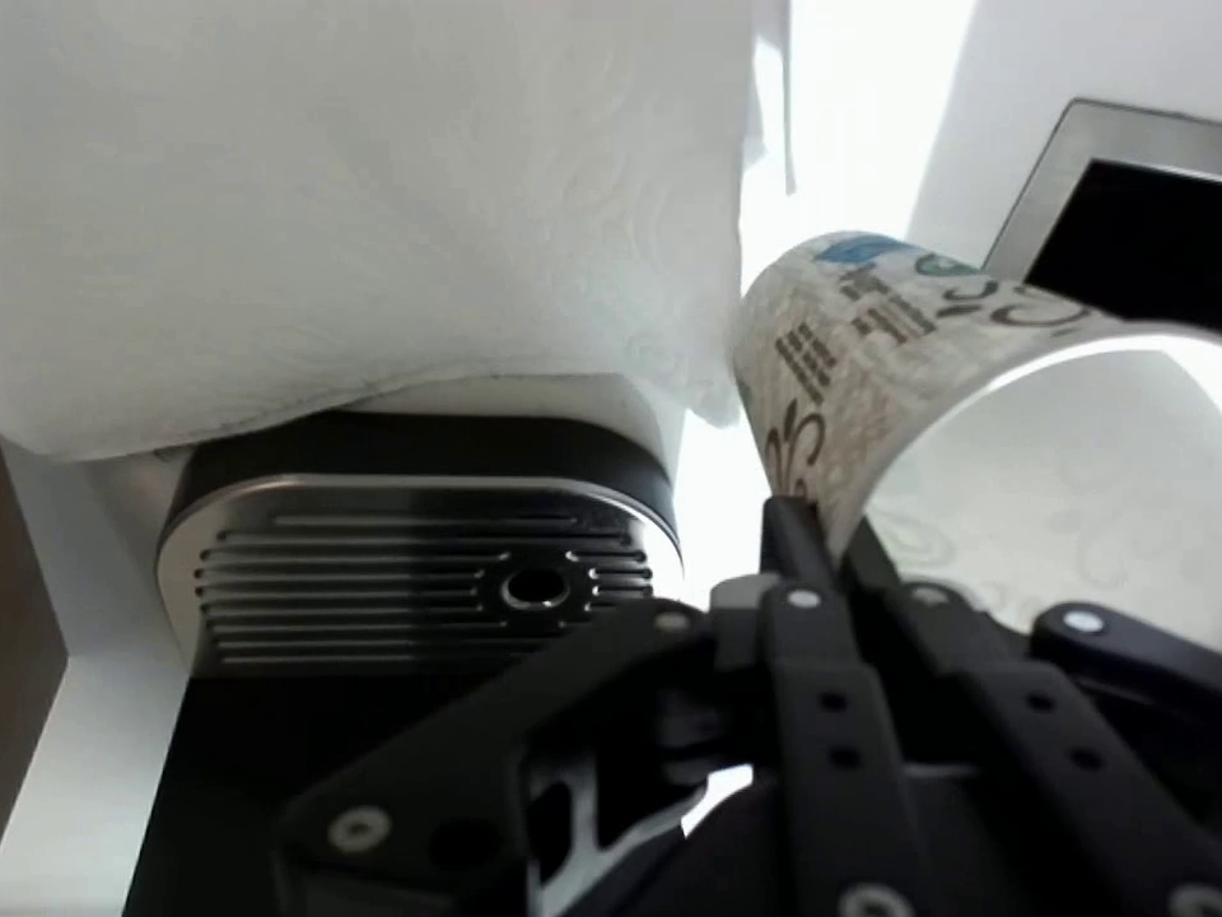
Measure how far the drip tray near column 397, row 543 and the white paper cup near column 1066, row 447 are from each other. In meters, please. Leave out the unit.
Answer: 0.230
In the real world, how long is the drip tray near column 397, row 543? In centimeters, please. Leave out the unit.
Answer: 18.6
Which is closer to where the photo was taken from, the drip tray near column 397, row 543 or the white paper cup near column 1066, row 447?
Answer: white paper cup
